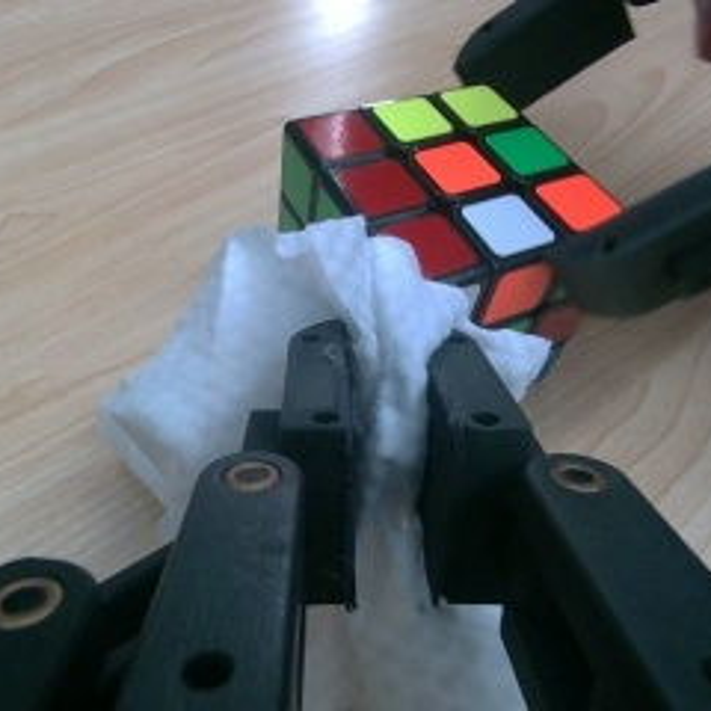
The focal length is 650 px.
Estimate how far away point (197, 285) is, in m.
0.185
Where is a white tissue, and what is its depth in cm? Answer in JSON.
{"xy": [401, 656], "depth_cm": 8.7}
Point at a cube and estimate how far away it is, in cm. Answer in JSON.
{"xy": [436, 164], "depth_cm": 13.5}
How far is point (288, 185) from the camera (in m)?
0.142
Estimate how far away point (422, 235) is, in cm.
12.1
